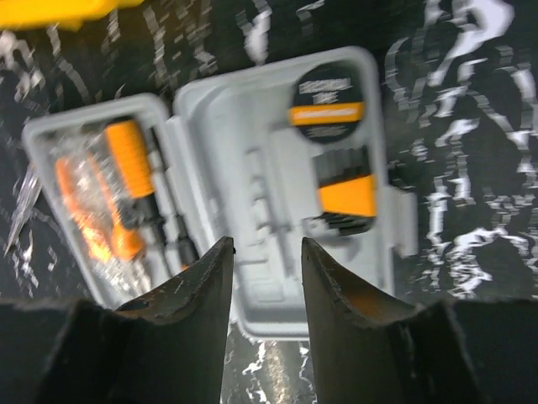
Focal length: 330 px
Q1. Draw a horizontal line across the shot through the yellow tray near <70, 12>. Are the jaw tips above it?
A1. No.

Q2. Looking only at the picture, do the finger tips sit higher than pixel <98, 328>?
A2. Yes.

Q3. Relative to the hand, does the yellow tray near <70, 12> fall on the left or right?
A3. Left.

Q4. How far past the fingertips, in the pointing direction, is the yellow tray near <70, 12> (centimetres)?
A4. 13.9cm.

